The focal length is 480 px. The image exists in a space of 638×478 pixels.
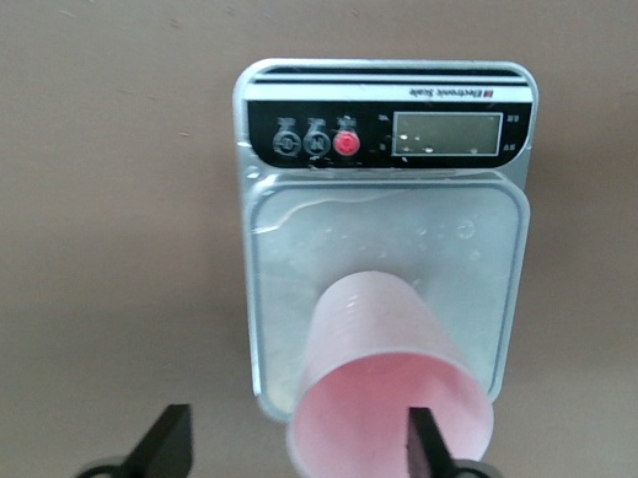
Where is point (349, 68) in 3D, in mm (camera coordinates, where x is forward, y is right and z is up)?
(222, 14, 79)

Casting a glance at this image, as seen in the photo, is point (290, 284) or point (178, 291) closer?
point (290, 284)

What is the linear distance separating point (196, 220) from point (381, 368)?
129 millimetres

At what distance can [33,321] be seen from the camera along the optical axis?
287mm

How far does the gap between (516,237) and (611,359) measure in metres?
0.15

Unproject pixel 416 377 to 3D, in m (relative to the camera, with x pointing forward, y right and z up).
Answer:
(0.222, 0.046, -0.065)

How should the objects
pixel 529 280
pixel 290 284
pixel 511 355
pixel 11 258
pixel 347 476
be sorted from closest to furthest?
pixel 347 476 → pixel 290 284 → pixel 11 258 → pixel 529 280 → pixel 511 355

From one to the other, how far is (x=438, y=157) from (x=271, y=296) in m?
0.11

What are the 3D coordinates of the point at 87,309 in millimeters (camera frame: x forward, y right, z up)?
(285, -138, -42)

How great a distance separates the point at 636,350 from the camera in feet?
1.05

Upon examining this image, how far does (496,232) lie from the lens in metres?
0.24

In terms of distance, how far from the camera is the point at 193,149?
0.25 m

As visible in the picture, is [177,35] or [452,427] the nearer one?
[452,427]

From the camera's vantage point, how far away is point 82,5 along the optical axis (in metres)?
0.23

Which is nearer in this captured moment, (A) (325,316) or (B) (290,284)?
(A) (325,316)

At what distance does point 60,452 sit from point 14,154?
0.680 ft

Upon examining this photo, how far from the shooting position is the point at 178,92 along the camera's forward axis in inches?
9.52

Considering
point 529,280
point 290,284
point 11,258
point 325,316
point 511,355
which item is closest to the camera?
point 325,316

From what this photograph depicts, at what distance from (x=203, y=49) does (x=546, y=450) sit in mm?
359

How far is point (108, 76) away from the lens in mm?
237

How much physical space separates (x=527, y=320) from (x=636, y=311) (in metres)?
0.07

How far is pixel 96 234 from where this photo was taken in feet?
0.88

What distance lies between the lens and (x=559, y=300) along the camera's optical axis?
11.82 inches
